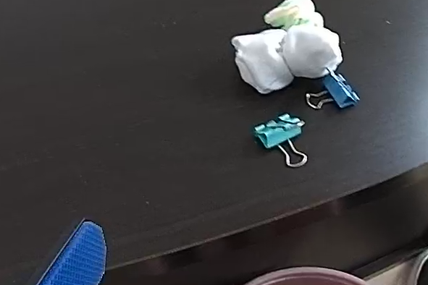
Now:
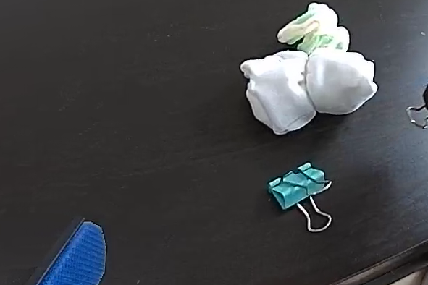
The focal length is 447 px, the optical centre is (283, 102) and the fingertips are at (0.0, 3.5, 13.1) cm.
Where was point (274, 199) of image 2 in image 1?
[258, 141]
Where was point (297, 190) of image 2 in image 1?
[278, 133]
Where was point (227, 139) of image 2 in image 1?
[219, 97]
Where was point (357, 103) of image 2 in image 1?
[326, 67]
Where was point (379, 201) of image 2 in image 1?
[348, 145]
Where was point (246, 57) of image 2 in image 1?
[236, 34]
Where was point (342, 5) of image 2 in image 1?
out of view
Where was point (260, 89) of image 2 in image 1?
[245, 56]
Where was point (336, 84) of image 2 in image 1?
[305, 49]
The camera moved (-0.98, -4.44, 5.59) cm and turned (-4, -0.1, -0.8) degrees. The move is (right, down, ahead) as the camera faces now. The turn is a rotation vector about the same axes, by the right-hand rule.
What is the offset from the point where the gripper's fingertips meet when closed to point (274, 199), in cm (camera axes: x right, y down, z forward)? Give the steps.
Same point in image 1: (258, 141)
Lens distortion: small
Corrected for the turn = (258, 141) rotated by (4, 0.1, 0.8) degrees = (259, 109)
Parallax in y = 109 - 199 = -90 px
Pixels from centre = 109 - 102 = 7 px
Depth = (focal length × move down - pixels from centre × move ahead) / parallax = (447 × (-4.44) - 7 × 5.59) / (-90) = (-1984.68 - 39.13) / (-90) = -2023.81 / (-90) = 22.5 cm
Right of the camera = (x - centre x) × depth / focal length = (274 - 283) × 22.5 / 447 = -0.5 cm
Down from the camera = (y - centre y) × depth / focal length = (199 - 102) × 22.5 / 447 = 4.9 cm
Offset = (right, down, depth) - fingertips = (-0.5, 4.9, 22.5) - (0.0, 3.5, 13.1) = (-0.5, 1.4, 9.4) cm
Would closing now pinch that exact spot? no
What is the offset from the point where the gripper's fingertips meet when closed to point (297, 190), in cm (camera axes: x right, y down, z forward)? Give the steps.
Same point in image 1: (278, 133)
Lens distortion: small
Corrected for the turn = (278, 133) rotated by (4, 0.1, 0.8) degrees = (279, 102)
Parallax in y = 102 - 190 = -88 px
Pixels from centre = 102 - 102 = 0 px
Depth = (focal length × move down - pixels from centre × move ahead) / parallax = (447 × (-4.44) - 0 × 5.59) / (-88) = (-1984.68 - 0) / (-88) = -1984.68 / (-88) = 22.6 cm
Right of the camera = (x - centre x) × depth / focal length = (297 - 283) × 22.6 / 447 = 0.7 cm
Down from the camera = (y - centre y) × depth / focal length = (190 - 102) × 22.6 / 447 = 4.4 cm
Offset = (right, down, depth) - fingertips = (0.7, 4.4, 22.6) - (0.0, 3.5, 13.1) = (0.7, 0.9, 9.5) cm
Would closing now pinch that exact spot? no
